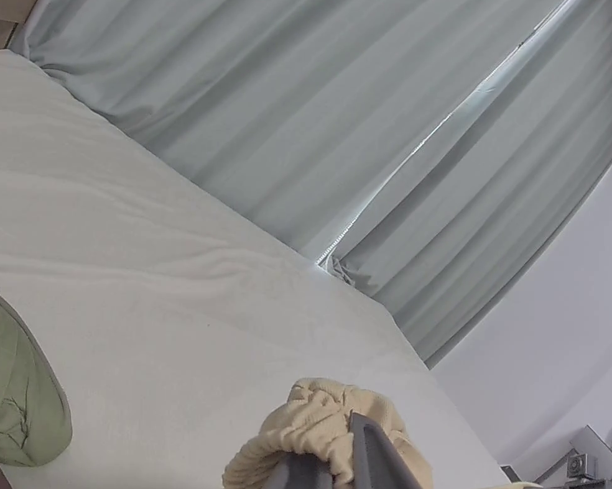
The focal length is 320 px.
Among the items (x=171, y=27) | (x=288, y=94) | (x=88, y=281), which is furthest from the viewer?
(x=288, y=94)

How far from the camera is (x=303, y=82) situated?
1.056 metres

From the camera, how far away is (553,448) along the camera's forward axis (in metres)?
1.513

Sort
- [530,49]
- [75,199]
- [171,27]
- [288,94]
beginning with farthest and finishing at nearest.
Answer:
1. [530,49]
2. [288,94]
3. [171,27]
4. [75,199]

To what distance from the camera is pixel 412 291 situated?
1782 mm

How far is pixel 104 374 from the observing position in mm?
317

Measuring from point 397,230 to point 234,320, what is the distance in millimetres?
1060

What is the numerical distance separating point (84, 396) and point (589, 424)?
2.552 metres

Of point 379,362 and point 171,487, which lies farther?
point 379,362

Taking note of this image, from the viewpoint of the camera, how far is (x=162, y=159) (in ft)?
3.444

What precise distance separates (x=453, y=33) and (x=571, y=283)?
1.712 meters

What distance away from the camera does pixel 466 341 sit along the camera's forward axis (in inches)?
81.11

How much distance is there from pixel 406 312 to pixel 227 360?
1.538m

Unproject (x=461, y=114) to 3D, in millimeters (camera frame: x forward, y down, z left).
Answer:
(1274, -583, -678)

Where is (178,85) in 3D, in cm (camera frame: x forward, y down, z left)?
(93.8, -50.4, 41.2)

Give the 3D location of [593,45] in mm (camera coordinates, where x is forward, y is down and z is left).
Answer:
(1226, -1161, -1606)

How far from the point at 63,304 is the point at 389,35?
1241 mm

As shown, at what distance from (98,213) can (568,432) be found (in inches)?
102.77

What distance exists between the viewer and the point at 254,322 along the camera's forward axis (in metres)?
0.656

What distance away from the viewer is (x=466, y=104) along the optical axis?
1257 mm

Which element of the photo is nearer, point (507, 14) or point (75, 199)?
point (75, 199)

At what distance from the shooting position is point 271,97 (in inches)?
41.77

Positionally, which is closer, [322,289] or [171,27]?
[171,27]
